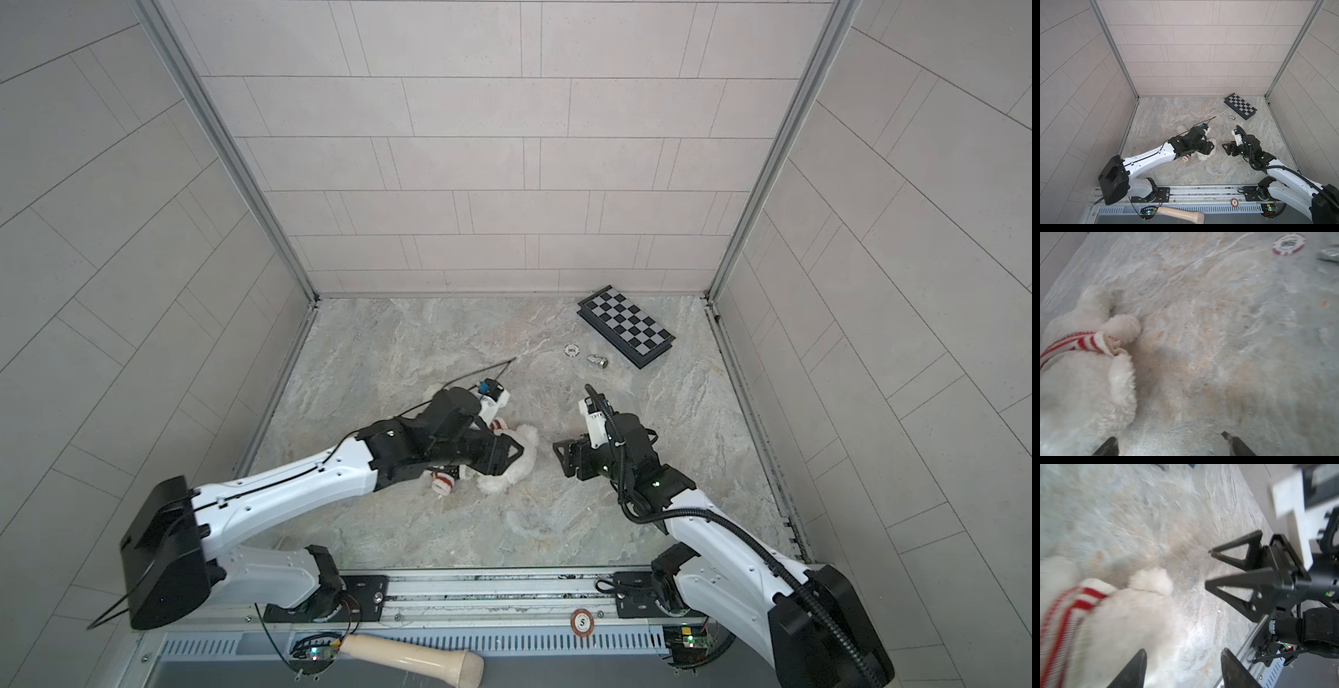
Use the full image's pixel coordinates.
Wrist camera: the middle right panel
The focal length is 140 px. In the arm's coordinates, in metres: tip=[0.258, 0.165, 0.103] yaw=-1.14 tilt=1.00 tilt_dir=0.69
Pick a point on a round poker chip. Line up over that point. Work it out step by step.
Round poker chip: at (1289, 243)
Spot straight below the gripper: (1198, 444)
Error right in the image: about 0.166 m
Error up in the image: about 0.252 m
Image right, in the arm's axes = (cos(yaw), sin(yaw)) = (cos(-1.14), sin(-1.14)) = (0.418, -0.909)
Image up, in the arm's axes = (-sin(yaw), cos(yaw)) = (0.909, 0.418)
Move = error right * image right + error up * image up = 0.166 * (0.418, -0.909) + 0.252 * (0.909, 0.418) = (0.298, -0.046) m
Goal = tip + move = (0.258, 0.165) + (0.298, -0.046) = (0.556, 0.119) m
Distance to move = sqrt(0.298^2 + (-0.046)^2) = 0.302 m
Lined up already (within 0.02 m)? 0.302 >= 0.02, so no
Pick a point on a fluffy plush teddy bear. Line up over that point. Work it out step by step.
Fluffy plush teddy bear: at (1079, 403)
Spot straight below the gripper: (1198, 444)
Error right in the image: about -0.092 m
Error up in the image: about 0.035 m
Image right, in the arm's axes = (cos(yaw), sin(yaw)) = (cos(-1.14), sin(-1.14)) = (0.418, -0.909)
Image up, in the arm's axes = (-sin(yaw), cos(yaw)) = (0.909, 0.418)
Move = error right * image right + error up * image up = -0.092 * (0.418, -0.909) + 0.035 * (0.909, 0.418) = (-0.007, 0.098) m
Goal = tip + move = (0.258, 0.165) + (-0.007, 0.098) = (0.251, 0.263) m
Distance to move = sqrt((-0.007)^2 + 0.098^2) = 0.098 m
Lined up already (within 0.02 m)? 0.098 >= 0.02, so no
